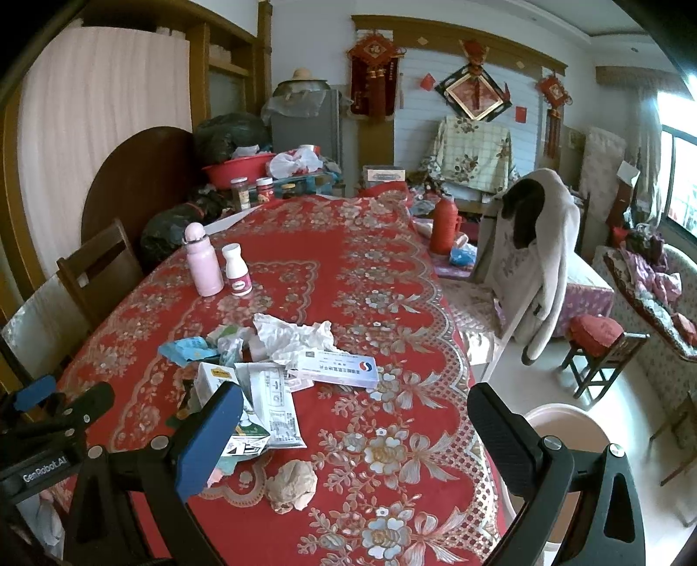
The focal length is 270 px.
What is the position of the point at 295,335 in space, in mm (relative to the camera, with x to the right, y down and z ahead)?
(-78, 36, 383)

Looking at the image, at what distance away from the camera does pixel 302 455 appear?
0.281 meters

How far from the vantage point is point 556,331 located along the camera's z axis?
1.361 meters

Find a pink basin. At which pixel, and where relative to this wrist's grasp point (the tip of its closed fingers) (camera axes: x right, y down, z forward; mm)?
[566, 429], offset (404, 186, 215)

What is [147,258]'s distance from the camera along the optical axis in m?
0.878

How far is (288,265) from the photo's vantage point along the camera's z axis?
0.660 metres

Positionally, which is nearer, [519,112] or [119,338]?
[119,338]

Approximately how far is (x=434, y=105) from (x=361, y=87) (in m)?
0.768

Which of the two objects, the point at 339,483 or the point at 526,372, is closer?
the point at 339,483

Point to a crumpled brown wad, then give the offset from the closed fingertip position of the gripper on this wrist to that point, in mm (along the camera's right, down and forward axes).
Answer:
(292, 480), offset (-57, 128, 90)

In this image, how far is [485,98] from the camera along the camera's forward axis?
6.252 feet

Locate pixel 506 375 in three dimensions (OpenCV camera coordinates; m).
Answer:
(0.835, 0.350, 1.238)

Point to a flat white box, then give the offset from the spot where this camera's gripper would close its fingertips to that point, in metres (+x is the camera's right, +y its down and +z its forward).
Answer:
(337, 370), offset (-0.017, 0.042, 0.216)

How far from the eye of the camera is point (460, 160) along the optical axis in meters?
2.313

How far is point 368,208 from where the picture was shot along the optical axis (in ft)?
2.854

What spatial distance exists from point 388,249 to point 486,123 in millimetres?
2557

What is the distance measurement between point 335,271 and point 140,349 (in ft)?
1.535

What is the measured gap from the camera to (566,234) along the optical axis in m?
0.532

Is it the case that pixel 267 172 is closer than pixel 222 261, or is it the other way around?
pixel 222 261

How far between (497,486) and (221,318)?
1.772 feet
